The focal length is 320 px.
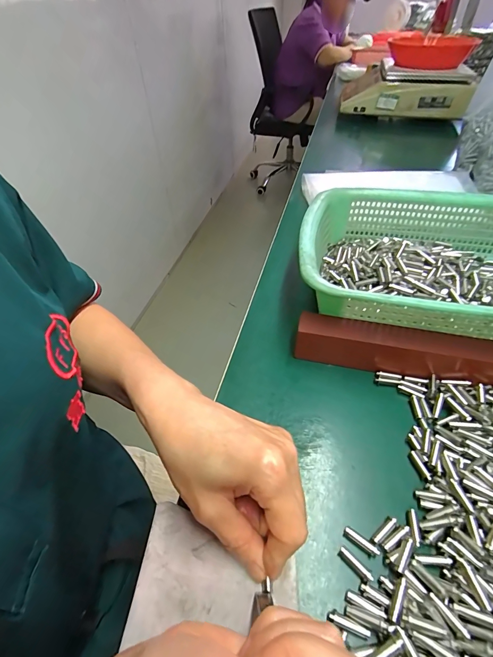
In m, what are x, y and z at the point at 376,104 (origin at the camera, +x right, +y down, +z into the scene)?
(0.349, -0.604, 0.873)

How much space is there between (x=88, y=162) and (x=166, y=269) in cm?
72.9

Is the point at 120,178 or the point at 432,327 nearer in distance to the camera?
the point at 432,327

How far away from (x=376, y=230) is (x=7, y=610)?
1.533 feet

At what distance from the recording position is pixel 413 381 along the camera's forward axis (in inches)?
11.16

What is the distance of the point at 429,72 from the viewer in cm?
81.4

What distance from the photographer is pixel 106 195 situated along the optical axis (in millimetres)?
1947

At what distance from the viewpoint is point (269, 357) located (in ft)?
1.007

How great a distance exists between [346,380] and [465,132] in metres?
0.627

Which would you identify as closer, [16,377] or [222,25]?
[16,377]

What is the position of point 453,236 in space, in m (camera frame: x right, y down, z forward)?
(0.260, -0.116, 0.408)

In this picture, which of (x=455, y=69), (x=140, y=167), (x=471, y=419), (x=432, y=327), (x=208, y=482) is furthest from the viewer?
(x=140, y=167)

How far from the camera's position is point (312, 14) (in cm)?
180.2

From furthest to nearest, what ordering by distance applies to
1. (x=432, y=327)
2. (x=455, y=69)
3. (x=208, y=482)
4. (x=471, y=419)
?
(x=455, y=69) → (x=432, y=327) → (x=471, y=419) → (x=208, y=482)

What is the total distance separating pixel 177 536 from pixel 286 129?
101.35 inches

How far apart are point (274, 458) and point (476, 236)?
39.6cm

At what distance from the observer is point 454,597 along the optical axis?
0.171m

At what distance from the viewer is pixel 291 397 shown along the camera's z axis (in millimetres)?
284

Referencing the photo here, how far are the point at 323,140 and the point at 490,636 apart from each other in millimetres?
1171

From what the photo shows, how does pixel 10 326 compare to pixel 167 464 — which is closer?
pixel 10 326

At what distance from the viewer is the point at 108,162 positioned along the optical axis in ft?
5.989

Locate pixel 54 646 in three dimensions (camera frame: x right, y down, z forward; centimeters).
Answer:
(-11.6, 19.2, 19.6)

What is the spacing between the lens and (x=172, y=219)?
6.479ft
